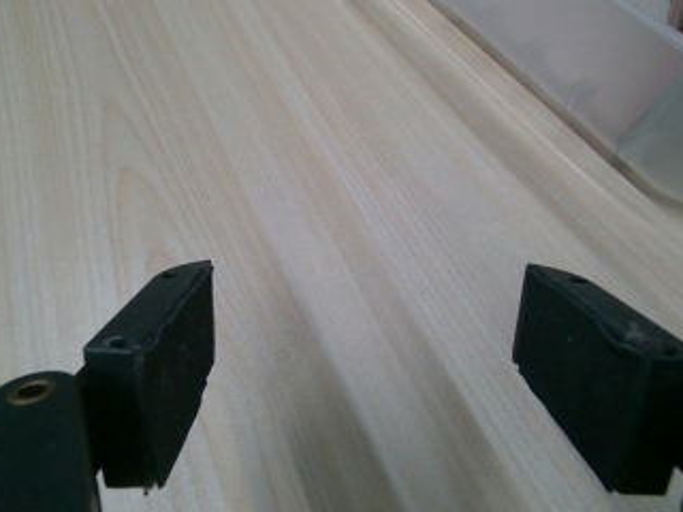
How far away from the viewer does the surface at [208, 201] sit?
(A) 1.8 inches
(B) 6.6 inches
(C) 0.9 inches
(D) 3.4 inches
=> (B)
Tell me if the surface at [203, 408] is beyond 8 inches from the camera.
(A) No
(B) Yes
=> (A)
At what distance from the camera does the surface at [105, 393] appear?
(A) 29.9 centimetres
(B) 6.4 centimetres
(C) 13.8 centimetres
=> (B)
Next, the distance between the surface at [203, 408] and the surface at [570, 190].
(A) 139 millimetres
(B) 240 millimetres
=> (A)
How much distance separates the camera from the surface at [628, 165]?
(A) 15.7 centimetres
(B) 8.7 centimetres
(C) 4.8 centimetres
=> (A)
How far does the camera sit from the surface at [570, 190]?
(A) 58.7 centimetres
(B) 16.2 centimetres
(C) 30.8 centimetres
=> (B)
